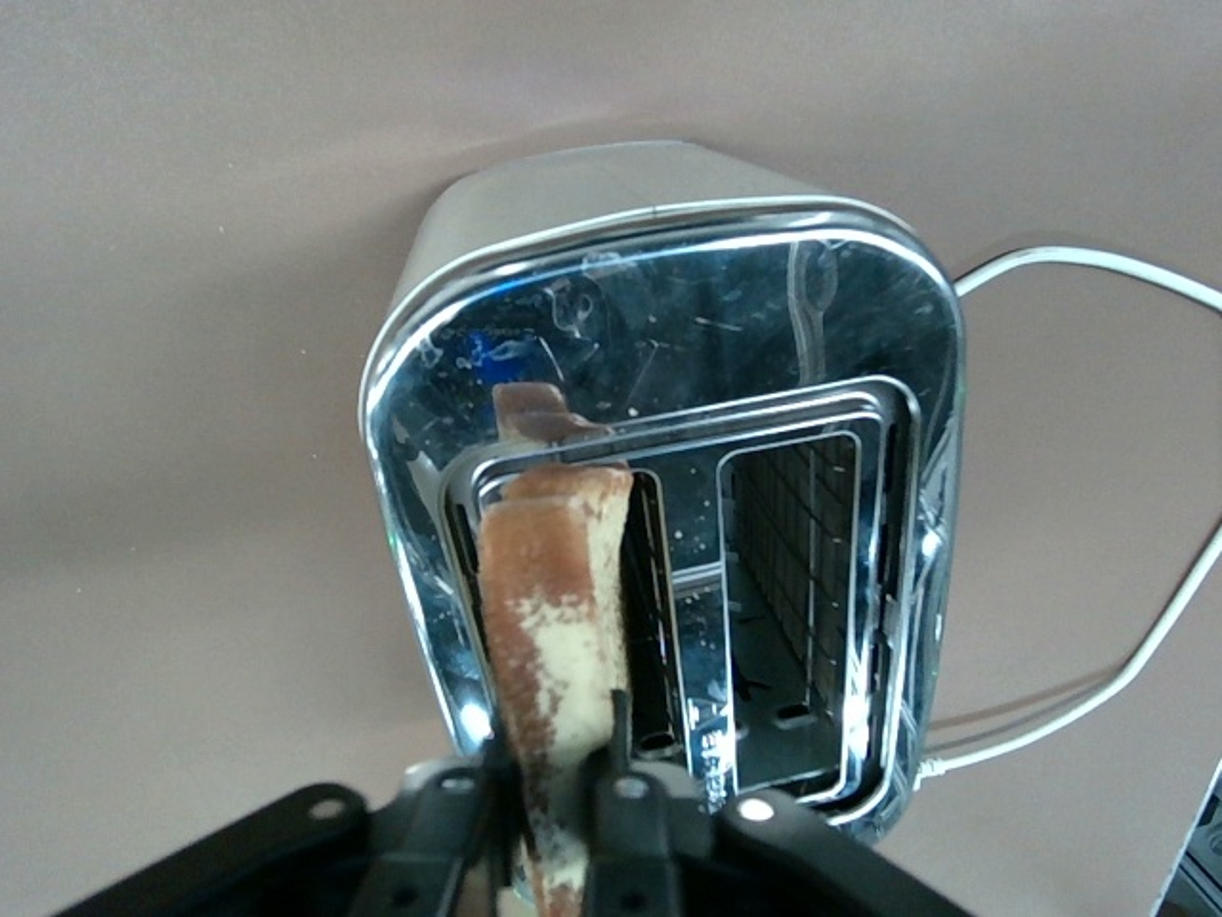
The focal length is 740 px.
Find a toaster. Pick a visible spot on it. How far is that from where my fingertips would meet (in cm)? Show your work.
Where the fingertips would meet: at (567, 730), depth ≈ 16.4 cm
Toaster: at (749, 329), depth ≈ 16.6 cm
Forward = object depth − fingertip depth = 16.6 − 16.4 = 0.2 cm
Right of the fingertips ≈ 4.1 cm
Down from the fingertips ≈ -9.0 cm
Distance = √(forward² + right² + down²) = √(0.2² + 4.1² + (-9.0)²) = 9.9 cm
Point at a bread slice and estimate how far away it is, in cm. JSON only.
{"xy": [548, 539], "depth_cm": 13.3}
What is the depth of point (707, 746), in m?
0.232
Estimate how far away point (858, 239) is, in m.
0.164
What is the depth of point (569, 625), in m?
0.129
